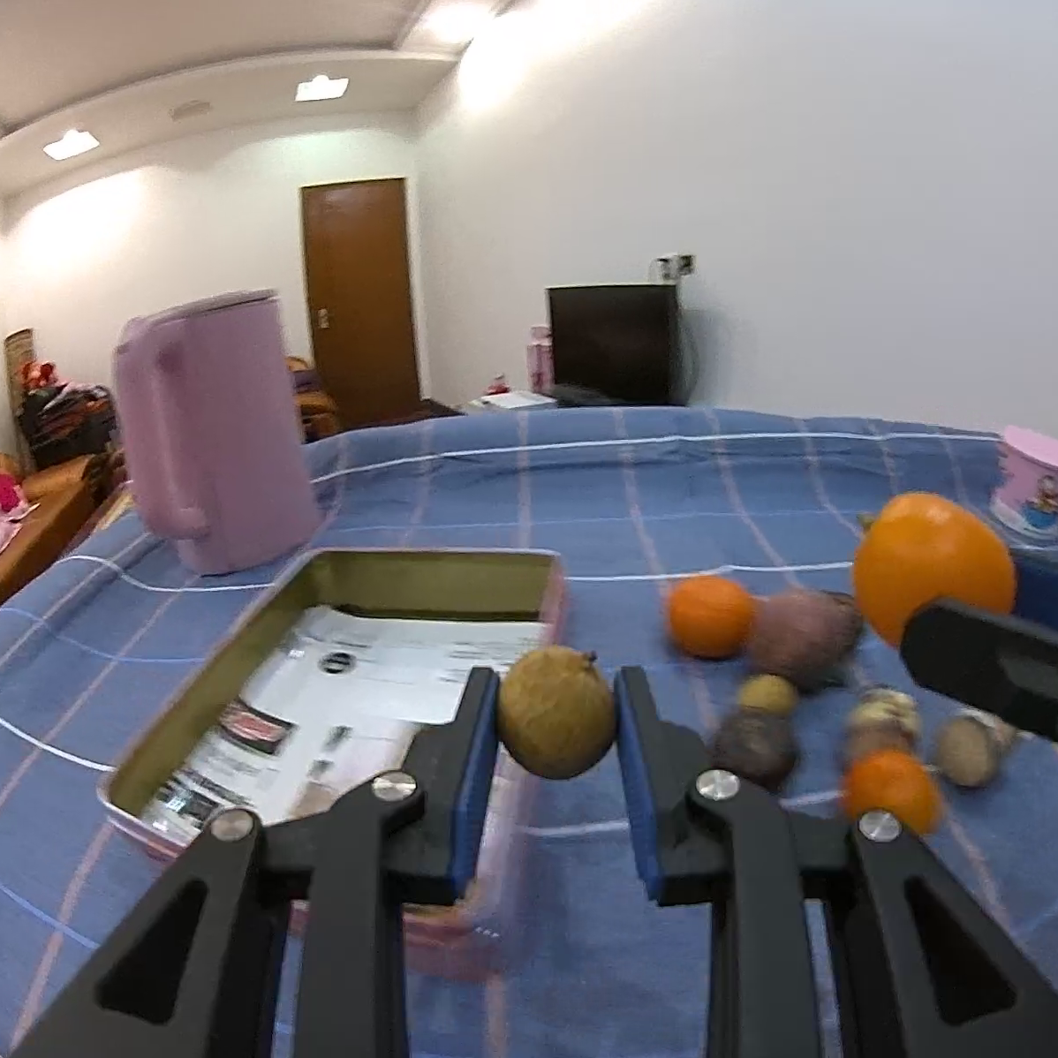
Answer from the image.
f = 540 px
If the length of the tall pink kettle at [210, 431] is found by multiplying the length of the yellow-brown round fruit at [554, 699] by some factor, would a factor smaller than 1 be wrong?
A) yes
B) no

A) yes

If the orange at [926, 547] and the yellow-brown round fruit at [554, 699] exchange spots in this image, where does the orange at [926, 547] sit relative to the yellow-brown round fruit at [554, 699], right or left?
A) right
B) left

B) left

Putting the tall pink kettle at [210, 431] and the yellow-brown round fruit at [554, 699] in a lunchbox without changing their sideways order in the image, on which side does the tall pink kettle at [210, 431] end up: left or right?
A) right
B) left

B) left

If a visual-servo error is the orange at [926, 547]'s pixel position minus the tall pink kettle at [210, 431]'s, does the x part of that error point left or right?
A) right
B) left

A) right

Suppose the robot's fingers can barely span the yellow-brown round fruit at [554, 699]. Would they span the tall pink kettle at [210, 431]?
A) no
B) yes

A) no

